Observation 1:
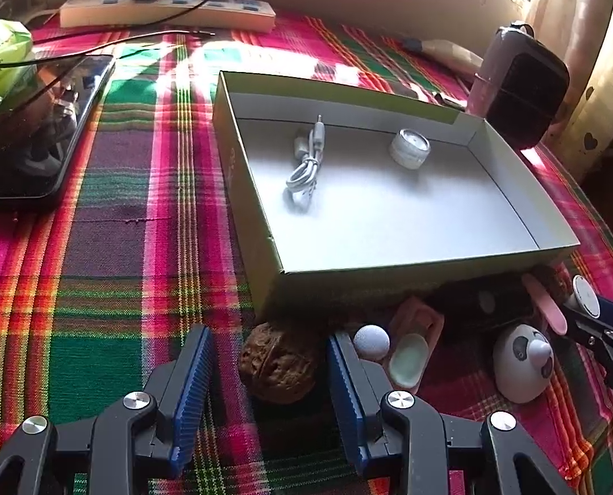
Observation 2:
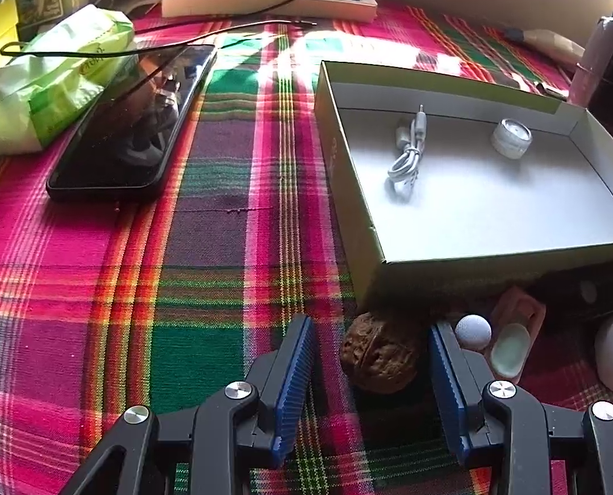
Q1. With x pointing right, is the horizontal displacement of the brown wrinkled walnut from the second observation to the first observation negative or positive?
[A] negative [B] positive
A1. [A] negative

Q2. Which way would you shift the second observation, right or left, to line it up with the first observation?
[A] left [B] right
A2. [A] left

